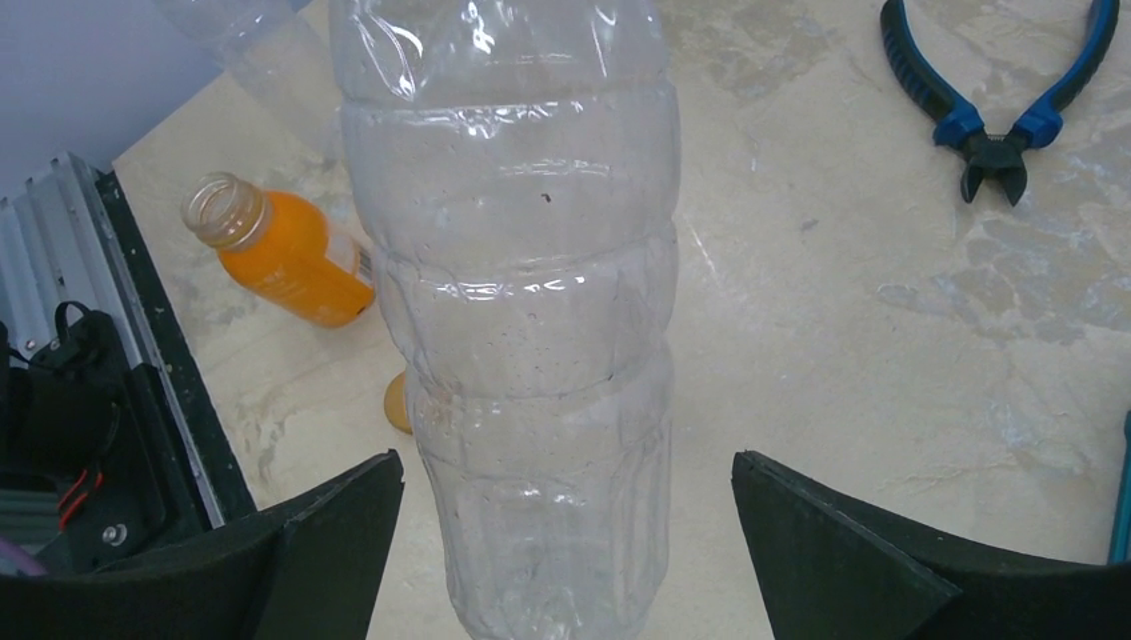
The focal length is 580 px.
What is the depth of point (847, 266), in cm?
32.0
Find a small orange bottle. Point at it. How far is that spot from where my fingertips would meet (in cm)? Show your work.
Where the fingertips would meet: at (566, 469), depth ≈ 14.6 cm
Small orange bottle: at (288, 254), depth ≈ 32.4 cm
Ahead = object depth − fingertip depth = 32.4 − 14.6 = 17.8 cm
Right of the fingertips ≈ -15.9 cm
Down from the fingertips ≈ -7.7 cm
Total distance = √(ahead² + right² + down²) = √(17.8² + (-15.9)² + (-7.7)²) = 25.1 cm
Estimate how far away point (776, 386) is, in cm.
30.7
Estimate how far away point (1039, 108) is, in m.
0.300
